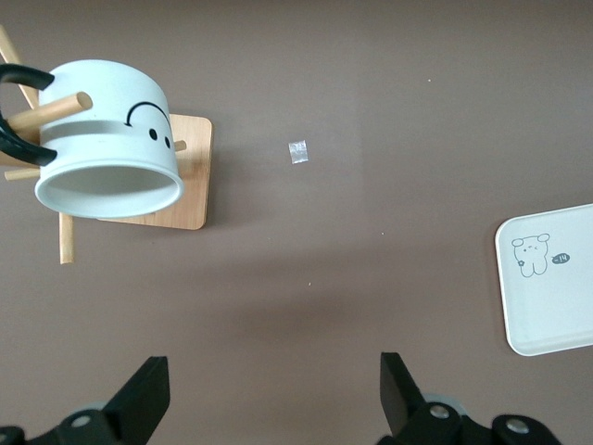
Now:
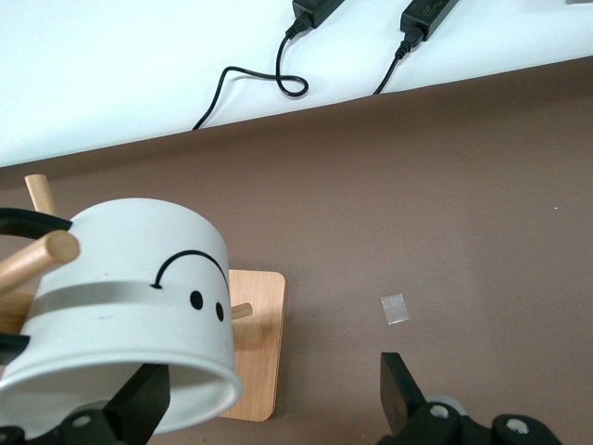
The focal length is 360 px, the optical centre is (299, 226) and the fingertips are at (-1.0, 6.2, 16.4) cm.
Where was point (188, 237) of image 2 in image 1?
[142, 92]
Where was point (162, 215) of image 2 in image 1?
[122, 75]
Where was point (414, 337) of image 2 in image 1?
[310, 174]
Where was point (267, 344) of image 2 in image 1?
[198, 175]
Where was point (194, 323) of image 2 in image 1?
[153, 147]
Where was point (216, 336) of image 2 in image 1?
[167, 156]
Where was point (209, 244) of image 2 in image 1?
[156, 97]
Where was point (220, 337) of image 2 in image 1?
[169, 157]
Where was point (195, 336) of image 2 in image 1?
[155, 154]
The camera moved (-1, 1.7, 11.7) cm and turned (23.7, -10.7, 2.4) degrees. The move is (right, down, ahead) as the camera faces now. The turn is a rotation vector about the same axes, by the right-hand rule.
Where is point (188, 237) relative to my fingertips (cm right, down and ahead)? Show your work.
Same point in image 1: (142, 92)
Lens distortion: small, but the shift is too small to rely on once the turn is undone
Depth ≈ 17.4 cm
Right of the camera = (x - centre x) · depth / focal length = (188 - 299) · 17.4 / 360 = -5.4 cm
Down from the camera = (y - centre y) · depth / focal length = (237 - 226) · 17.4 / 360 = 0.5 cm
Offset = (right, down, depth) - fingertips = (-5.4, 0.5, 17.4) - (-1.0, 6.2, 16.4) = (-4.4, -5.7, 1.0) cm
Between the fingers? no
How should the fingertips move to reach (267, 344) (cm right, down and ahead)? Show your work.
Same point in image 1: (198, 175)
Lens distortion: small
With the camera's turn undone = (198, 175) rotated by (-23.7, 10.7, -2.4) degrees = (268, 329)
Shift in y = 329 - 344 = -15 px
Pixels from centre = 329 - 226 = 103 px
Depth = (focal length · move down - pixels from centre · move ahead) / shift = (360 · 1.7 - 103 · 11.7) / (-15) = (612 - 1205.1) / (-15) = -593.1 / (-15) = 39.5 cm
Right of the camera = (x - centre x) · depth / focal length = (267 - 299) · 39.5 / 360 = -3.5 cm
Down from the camera = (y - centre y) · depth / focal length = (344 - 226) · 39.5 / 360 = 12.9 cm
Offset = (right, down, depth) - fingertips = (-3.5, 12.9, 39.5) - (-1.0, 6.2, 16.4) = (-2.5, 6.7, 23.1) cm
Between the fingers? no
